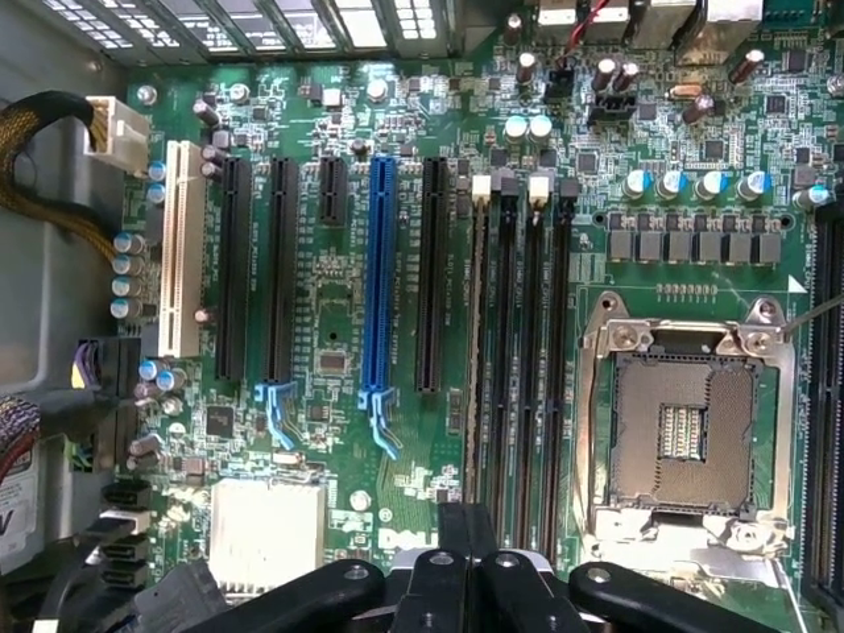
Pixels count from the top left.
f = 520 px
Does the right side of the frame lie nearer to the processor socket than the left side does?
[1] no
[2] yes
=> 2
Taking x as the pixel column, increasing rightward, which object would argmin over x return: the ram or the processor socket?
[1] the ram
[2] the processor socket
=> 1
